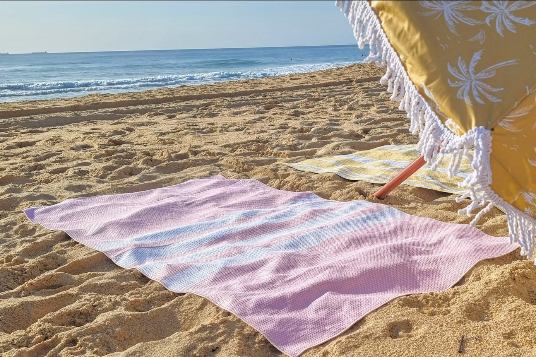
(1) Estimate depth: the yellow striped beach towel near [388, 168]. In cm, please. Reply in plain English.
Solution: The distance between the lens and the yellow striped beach towel near [388, 168] is 286.8 cm.
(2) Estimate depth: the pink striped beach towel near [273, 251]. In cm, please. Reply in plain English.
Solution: The distance between the lens and the pink striped beach towel near [273, 251] is 212.1 cm.
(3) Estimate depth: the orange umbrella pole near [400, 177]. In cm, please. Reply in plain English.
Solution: The distance between the lens and the orange umbrella pole near [400, 177] is 242.6 cm.
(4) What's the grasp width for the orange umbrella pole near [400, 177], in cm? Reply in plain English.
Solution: The orange umbrella pole near [400, 177] measures 3.5 cm across.
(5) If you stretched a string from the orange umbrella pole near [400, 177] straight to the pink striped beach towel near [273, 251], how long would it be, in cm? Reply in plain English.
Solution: The pink striped beach towel near [273, 251] lies at a distance from the orange umbrella pole near [400, 177] of about 59.7 cm.
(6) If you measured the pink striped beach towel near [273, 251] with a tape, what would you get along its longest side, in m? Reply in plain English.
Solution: The estimated length of the pink striped beach towel near [273, 251] is 1.556 m.
